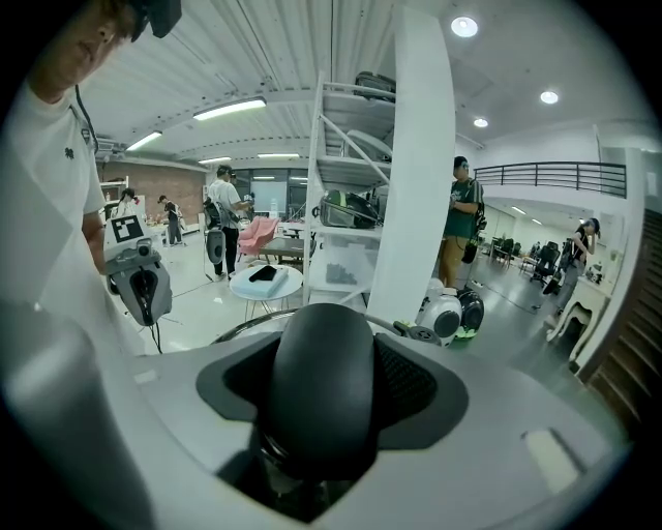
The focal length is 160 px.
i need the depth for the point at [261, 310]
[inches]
It's about 68.0in away.
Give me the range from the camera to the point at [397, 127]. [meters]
I'd estimate 0.658m.
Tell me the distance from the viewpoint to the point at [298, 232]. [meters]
Looks like 2.933m.
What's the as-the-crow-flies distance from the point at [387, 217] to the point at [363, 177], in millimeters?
645mm or so.
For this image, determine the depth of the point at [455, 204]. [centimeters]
Roughly 120.5cm from the viewpoint.
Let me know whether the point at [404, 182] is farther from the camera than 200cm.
No
